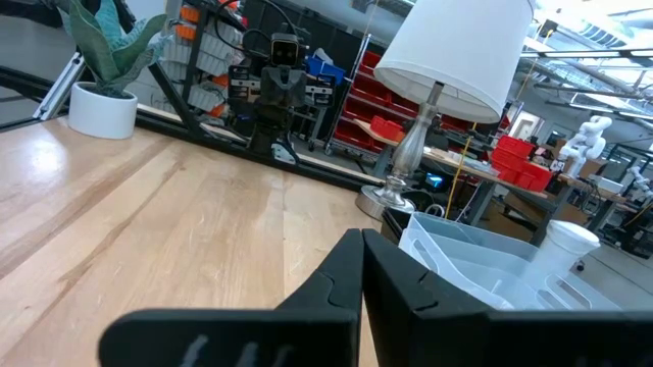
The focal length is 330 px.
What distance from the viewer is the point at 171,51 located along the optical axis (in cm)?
241.0

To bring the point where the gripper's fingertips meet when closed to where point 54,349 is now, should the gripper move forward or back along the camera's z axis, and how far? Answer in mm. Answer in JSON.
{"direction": "forward", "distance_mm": 114}

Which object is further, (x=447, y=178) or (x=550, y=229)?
(x=447, y=178)

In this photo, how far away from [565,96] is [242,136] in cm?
602.8

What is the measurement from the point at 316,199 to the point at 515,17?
0.471 metres

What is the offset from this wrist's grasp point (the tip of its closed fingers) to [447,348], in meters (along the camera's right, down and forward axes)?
(0.006, 0.004, -0.064)

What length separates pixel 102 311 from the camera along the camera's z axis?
0.262m

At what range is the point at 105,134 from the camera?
56.3 cm

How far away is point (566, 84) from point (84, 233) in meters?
6.431

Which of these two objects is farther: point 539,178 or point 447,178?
point 447,178

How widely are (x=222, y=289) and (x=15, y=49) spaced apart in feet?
14.104

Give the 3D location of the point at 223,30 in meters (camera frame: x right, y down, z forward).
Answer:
(-0.801, -1.203, 2.545)

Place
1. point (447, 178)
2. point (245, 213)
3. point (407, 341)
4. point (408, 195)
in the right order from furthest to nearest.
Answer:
1. point (447, 178)
2. point (408, 195)
3. point (245, 213)
4. point (407, 341)

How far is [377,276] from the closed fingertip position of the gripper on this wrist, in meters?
0.030

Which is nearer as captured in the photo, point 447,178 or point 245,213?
point 245,213

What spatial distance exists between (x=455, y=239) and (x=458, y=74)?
10.84 inches

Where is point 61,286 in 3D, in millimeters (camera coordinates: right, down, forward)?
(-218, 84, 269)

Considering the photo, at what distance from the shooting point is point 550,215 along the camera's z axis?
3.168 m

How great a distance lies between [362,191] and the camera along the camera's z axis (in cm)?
70.9

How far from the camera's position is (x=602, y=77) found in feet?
15.926

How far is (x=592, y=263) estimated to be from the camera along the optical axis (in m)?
3.928

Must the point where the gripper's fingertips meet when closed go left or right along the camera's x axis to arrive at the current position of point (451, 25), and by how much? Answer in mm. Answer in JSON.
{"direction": "right", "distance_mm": 194}

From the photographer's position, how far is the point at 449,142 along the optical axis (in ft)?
12.514

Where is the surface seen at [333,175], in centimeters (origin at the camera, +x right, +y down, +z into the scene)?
(1.4, -2.2, 78.6)

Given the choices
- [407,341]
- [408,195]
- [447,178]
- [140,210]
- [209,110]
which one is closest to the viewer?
[407,341]

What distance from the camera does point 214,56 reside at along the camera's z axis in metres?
2.544

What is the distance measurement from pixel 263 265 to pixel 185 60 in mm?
2489
